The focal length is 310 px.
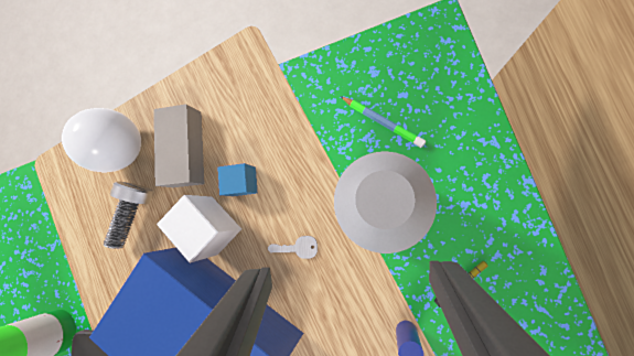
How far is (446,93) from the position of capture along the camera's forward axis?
0.995 feet

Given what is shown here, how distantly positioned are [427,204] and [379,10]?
1.123m

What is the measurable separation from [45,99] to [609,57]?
1.809 meters

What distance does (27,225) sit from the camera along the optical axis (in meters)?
0.388

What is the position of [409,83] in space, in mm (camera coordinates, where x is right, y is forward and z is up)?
(94, 312, 96)

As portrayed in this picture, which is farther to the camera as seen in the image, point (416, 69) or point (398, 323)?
point (416, 69)

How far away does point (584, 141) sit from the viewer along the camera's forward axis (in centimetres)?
45.2

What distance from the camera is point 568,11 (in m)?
0.402

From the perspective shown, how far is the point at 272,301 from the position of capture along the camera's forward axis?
31.8 cm

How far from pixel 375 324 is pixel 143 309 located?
20.4cm

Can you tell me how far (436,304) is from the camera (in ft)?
0.941

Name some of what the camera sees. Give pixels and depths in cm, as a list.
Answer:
- bottle (385,202): 15.8 cm
- key (299,247): 31.5 cm
- block (237,180): 30.8 cm
- box (175,312): 26.5 cm
- pencil (385,122): 30.5 cm
- cylinder (409,344): 24.4 cm

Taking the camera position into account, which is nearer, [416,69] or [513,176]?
[513,176]

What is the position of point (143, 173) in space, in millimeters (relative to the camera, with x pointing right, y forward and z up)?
(-194, 363, 5)

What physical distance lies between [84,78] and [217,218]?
1.421m

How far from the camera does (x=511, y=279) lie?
27.6cm

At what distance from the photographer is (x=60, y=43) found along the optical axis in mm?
1385
